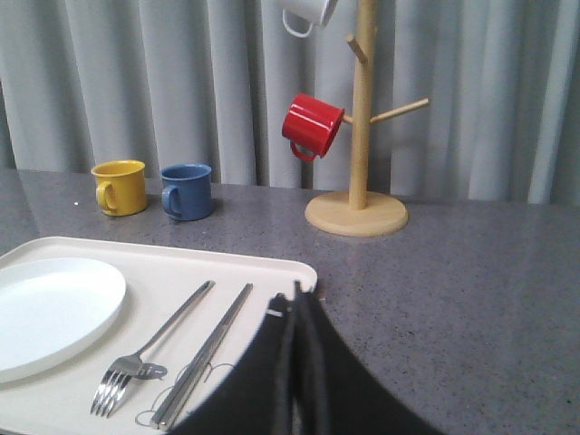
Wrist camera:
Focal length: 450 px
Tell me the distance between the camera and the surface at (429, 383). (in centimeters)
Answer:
That's 35.4 cm.
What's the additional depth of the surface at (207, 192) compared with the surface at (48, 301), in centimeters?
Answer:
My estimate is 20.2 cm.
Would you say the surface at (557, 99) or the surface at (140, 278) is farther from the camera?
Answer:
The surface at (557, 99), I'd say.
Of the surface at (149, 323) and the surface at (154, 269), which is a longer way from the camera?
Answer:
The surface at (154, 269), it's more distant.
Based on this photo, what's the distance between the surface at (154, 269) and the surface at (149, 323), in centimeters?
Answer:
About 10.3 cm.
